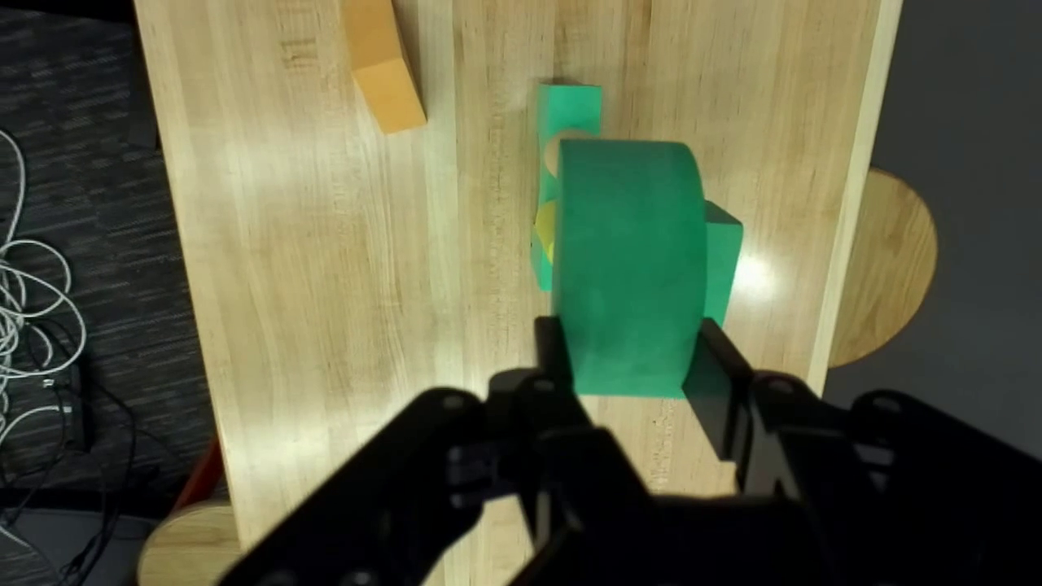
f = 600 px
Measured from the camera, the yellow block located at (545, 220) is 43.3cm away.
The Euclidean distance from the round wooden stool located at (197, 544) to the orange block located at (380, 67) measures 90.9cm.
